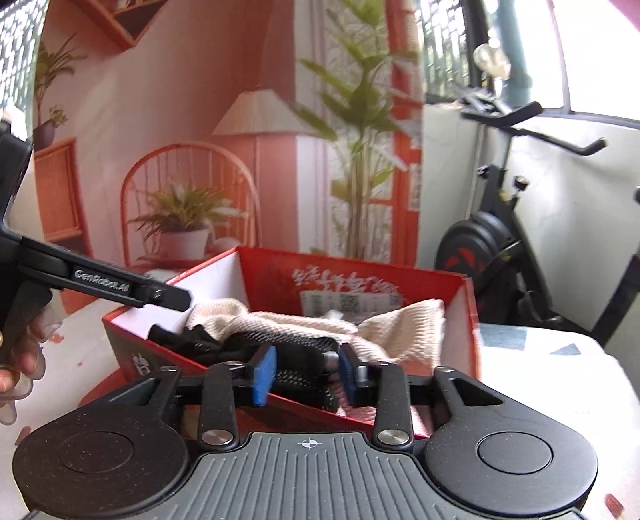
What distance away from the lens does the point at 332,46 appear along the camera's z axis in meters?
0.649

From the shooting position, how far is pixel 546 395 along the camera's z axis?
0.271 metres

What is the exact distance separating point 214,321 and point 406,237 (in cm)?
75.4

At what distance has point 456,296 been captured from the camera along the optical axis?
0.988ft

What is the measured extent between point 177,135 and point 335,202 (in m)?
0.492

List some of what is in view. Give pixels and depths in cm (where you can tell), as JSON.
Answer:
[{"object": "box", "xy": [468, 304], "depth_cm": 25.0}, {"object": "glove", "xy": [296, 360]}]

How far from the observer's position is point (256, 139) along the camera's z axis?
0.736m

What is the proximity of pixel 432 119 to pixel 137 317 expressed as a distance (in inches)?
51.89

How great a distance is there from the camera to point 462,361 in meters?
0.197

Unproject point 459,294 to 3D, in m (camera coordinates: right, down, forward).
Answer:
(0.166, 0.015, 0.295)

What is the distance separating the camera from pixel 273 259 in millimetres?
399

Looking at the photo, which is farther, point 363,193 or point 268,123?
point 363,193

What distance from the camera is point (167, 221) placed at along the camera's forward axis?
78.3cm

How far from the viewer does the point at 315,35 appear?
0.630 metres

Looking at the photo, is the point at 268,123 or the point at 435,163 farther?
the point at 435,163

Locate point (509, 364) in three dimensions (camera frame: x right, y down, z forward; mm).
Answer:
(288, 120, 341)

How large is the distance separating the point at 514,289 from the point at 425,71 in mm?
1207

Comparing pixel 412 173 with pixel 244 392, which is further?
pixel 412 173
